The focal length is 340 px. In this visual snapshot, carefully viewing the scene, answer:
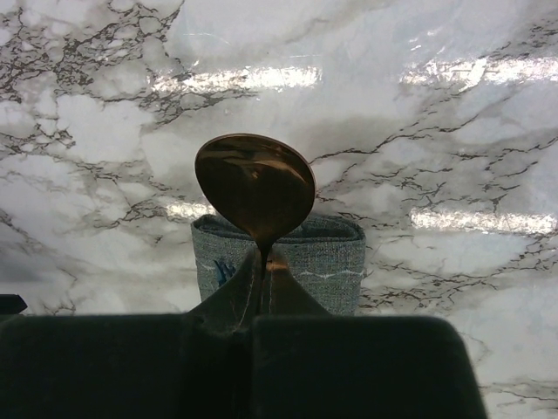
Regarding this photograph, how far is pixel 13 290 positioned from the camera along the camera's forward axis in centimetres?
27.2

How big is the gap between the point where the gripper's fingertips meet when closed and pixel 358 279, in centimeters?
6.7

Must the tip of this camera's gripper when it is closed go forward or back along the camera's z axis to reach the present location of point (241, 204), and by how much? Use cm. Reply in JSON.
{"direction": "back", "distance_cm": 2.5}

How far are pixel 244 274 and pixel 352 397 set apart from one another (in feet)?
0.275

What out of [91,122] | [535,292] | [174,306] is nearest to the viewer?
[535,292]

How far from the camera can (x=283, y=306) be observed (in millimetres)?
84

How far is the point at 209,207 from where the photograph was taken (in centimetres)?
20.9

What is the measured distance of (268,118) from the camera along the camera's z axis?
0.602ft

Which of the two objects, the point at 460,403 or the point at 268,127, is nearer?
the point at 460,403

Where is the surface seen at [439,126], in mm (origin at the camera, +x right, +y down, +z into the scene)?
(78, -42, 167)

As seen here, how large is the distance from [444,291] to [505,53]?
0.125 m

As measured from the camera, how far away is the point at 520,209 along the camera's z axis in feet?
0.565

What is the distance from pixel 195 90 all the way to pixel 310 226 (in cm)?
9.8

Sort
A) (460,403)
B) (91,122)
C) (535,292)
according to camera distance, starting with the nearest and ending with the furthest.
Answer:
(460,403)
(535,292)
(91,122)

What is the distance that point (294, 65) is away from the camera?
17.2 centimetres

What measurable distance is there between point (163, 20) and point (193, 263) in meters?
0.142

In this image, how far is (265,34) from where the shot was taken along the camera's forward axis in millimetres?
170

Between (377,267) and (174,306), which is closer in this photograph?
(377,267)

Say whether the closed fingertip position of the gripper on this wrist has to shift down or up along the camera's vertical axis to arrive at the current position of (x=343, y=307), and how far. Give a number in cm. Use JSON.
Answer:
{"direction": "down", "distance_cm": 3.5}

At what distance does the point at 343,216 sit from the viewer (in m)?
0.193

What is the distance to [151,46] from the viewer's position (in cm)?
18.4

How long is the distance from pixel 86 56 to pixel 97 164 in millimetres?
63

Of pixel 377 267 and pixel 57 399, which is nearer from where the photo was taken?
pixel 57 399

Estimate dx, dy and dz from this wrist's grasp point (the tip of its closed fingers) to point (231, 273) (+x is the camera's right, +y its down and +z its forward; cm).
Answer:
(-2.1, 1.5, 4.0)

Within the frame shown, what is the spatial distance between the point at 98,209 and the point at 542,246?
264 mm

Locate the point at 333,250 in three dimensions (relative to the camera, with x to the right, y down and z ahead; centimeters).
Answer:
(2.6, 2.0, 17.4)

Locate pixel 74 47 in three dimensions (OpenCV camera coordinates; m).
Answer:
(-0.118, -0.093, 0.193)
